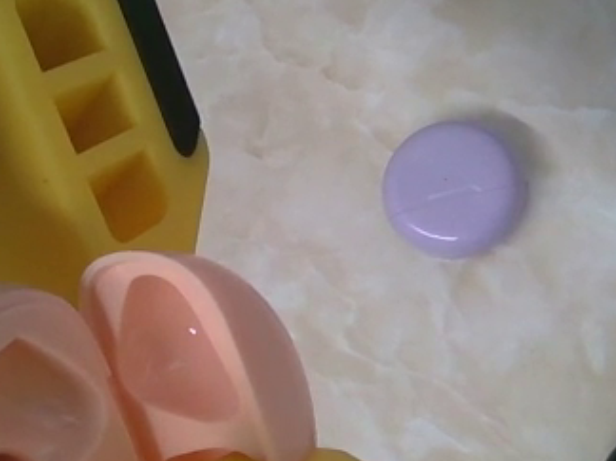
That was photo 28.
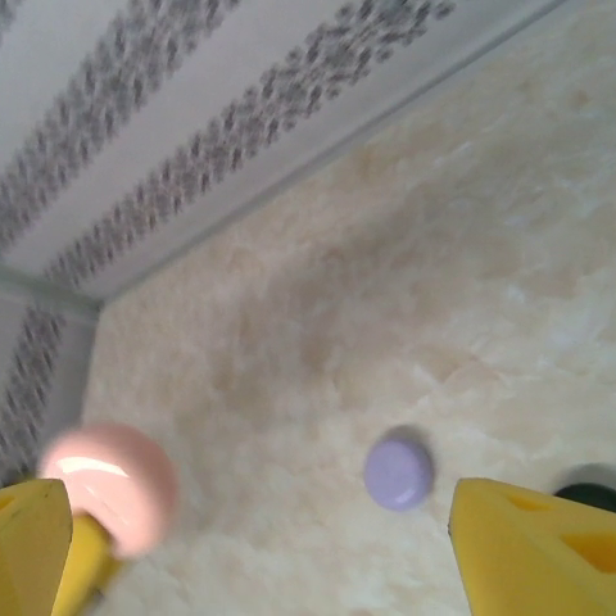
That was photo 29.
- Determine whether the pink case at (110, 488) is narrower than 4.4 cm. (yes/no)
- yes
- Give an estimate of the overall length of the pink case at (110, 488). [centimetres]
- approx. 4.5 cm
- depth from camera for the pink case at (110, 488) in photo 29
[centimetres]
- approx. 16.0 cm
